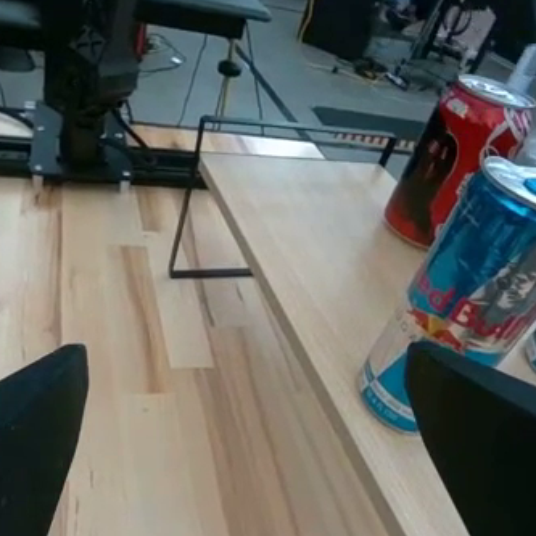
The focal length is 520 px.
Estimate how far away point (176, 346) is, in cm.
48.3
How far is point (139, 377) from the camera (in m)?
0.45
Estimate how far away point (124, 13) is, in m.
0.54
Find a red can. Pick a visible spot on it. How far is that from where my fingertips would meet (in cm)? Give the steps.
Where the fingertips would meet: pixel (254, 360), depth ≈ 10.9 cm
Red can: pixel (477, 126), depth ≈ 35.1 cm
Ahead = object depth - fingertip depth = 35.1 - 10.9 = 24.2 cm
Right of the fingertips ≈ 17.5 cm
Down from the fingertips ≈ -11.7 cm
Straight-line distance = sqrt(ahead^2 + right^2 + down^2) = sqrt(24.2^2 + 17.5^2 + (-11.7)^2) = 32.1 cm
